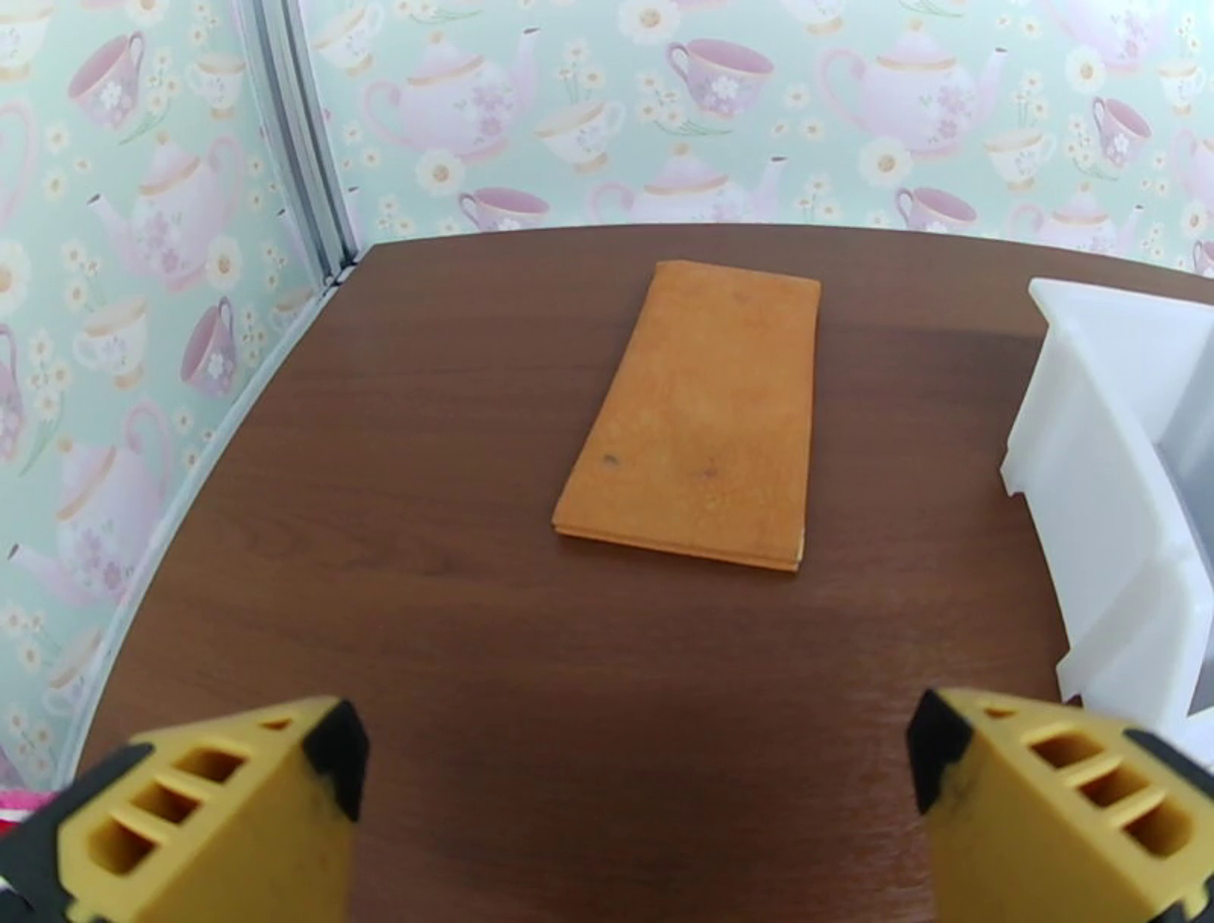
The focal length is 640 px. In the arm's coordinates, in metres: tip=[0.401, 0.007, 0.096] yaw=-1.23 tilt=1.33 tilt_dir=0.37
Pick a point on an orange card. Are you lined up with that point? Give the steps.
Orange card: pixel (698, 410)
Going straight down, the gripper lands at: (667, 851)
Error right in the image ≈ 0.022 m
Error up in the image ≈ 0.159 m
Image right, in the arm's axes = (cos(yaw), sin(yaw)) = (cos(-1.23), sin(-1.23)) = (0.334, -0.942)
Image up, in the arm's axes = (-sin(yaw), cos(yaw)) = (0.942, 0.334)
Move = error right × image right + error up × image up = 0.022 × (0.334, -0.942) + 0.159 × (0.942, 0.334) = (0.157, 0.032) m
New position = tip + move = (0.401, 0.007) + (0.157, 0.032) = (0.558, 0.039) m
Length of the move = √(0.157² + 0.032²) = 0.160 m
Lined up (within 0.02 m)? 0.160 ≥ 0.02, so no
